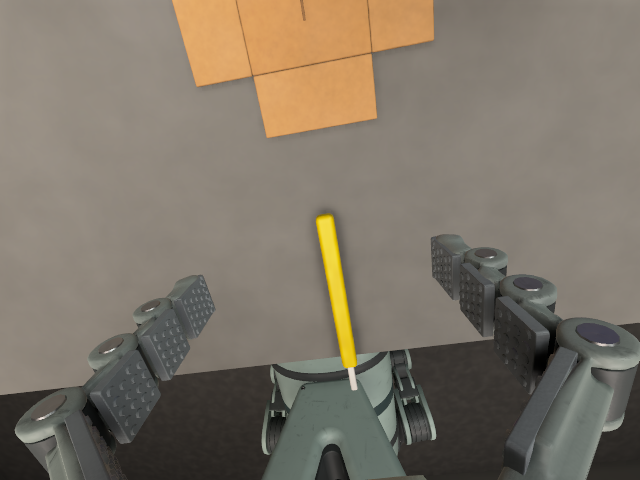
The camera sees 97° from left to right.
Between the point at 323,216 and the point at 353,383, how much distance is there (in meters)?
0.217

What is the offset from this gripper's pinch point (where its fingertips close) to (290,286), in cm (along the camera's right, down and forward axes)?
(-3.1, 3.3, 16.6)

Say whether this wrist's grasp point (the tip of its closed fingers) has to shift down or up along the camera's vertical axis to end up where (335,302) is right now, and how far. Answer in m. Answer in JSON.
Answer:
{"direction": "down", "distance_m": 0.048}

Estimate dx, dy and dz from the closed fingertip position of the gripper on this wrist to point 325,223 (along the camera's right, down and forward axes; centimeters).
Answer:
(0.7, -3.4, 12.5)

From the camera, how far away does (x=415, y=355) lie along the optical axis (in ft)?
4.221

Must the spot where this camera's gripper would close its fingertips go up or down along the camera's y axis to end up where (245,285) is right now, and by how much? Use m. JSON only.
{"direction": "down", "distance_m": 0.032}

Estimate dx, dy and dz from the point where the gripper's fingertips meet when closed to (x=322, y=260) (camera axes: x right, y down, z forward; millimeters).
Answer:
(4, 4, 154)

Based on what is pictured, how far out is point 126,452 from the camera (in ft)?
5.159

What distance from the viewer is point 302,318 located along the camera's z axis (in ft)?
1.081

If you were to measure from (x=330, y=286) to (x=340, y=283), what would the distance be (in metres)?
0.011

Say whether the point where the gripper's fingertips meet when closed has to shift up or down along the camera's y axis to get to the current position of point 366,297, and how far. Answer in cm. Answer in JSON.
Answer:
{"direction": "down", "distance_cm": 4.6}

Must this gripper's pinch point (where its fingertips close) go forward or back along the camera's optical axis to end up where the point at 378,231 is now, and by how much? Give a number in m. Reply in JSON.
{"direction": "forward", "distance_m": 0.141}

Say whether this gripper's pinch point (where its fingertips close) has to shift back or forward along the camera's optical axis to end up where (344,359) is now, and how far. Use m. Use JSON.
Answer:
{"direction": "forward", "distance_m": 0.184}

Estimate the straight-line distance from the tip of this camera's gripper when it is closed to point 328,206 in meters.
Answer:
0.143

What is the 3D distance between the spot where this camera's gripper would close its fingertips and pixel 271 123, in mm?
165

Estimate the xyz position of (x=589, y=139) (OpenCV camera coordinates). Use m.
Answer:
(0.239, -0.089, 0.254)

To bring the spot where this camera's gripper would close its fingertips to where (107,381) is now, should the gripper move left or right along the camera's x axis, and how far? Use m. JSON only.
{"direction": "left", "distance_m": 0.063}

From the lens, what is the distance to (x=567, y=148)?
257 mm

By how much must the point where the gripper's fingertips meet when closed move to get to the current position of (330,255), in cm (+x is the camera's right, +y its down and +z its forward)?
(1.2, -0.3, 13.6)

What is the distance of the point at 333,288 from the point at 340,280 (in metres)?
0.012
